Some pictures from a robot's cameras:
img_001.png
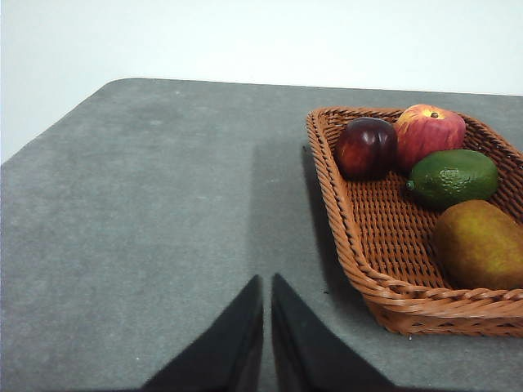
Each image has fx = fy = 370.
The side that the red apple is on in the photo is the right.
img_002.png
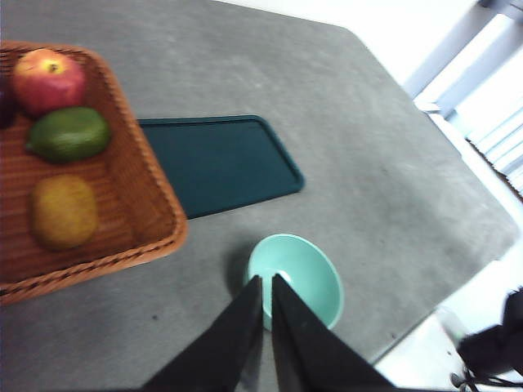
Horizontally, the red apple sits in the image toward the left.
